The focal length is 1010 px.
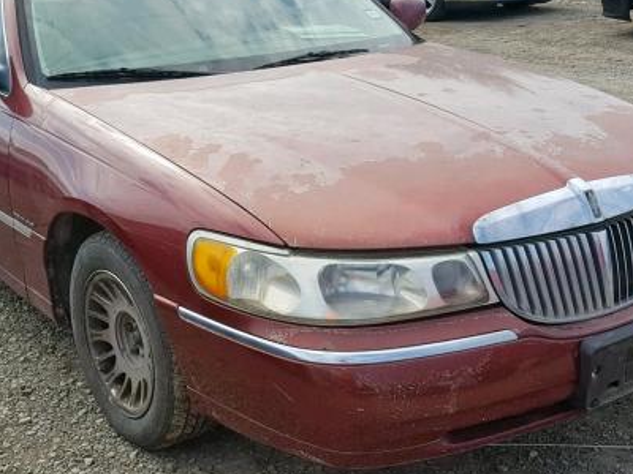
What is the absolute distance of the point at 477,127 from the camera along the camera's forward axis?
10.0ft

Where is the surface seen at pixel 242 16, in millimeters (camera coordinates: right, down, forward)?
(-284, -852, 3903)

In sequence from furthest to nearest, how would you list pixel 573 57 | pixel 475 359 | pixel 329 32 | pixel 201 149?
1. pixel 573 57
2. pixel 329 32
3. pixel 201 149
4. pixel 475 359

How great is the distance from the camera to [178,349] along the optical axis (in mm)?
2803

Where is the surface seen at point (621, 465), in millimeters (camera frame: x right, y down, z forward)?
(926, 695, 3101)

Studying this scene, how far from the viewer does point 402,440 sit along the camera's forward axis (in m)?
2.50

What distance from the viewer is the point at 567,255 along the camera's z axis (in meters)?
2.62

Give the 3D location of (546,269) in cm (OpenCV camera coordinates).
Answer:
(59, 8, 259)

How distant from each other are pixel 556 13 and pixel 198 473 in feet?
37.0

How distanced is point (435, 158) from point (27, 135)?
4.72 feet

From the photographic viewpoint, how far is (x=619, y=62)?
31.4 feet

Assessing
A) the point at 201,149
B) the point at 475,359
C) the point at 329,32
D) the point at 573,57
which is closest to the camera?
the point at 475,359

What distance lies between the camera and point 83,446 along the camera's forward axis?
130 inches

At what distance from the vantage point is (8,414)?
3513 millimetres

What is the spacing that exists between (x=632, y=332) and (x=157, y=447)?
57.9 inches

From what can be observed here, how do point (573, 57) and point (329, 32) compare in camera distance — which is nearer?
point (329, 32)

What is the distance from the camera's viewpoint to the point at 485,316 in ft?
8.24

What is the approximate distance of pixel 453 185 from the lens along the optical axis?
267 centimetres

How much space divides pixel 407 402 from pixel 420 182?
1.96ft

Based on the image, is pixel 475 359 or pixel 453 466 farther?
pixel 453 466

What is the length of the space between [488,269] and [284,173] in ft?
2.01

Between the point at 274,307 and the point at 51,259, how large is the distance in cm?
122

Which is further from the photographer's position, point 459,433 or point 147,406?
point 147,406
